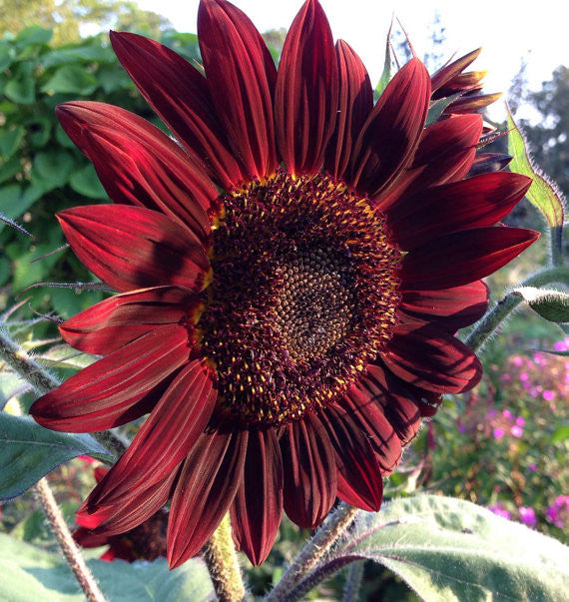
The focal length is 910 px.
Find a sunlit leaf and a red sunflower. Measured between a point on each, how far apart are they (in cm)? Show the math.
Sunlit leaf: at (539, 184), depth: about 33.8 cm
Red sunflower: at (129, 540), depth: about 53.2 cm
Gap in the image plane: about 26.1 cm
Depth gap = 53.2 - 33.8 = 19.4 cm
Total distance = sqrt(gap in the image plane^2 + depth gap^2) = sqrt(26.1^2 + 19.4^2) = 32.5 cm
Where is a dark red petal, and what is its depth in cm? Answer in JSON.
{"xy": [142, 141], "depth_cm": 27.6}
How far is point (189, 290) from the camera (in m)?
0.294
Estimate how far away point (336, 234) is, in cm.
33.2
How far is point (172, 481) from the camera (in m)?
0.297
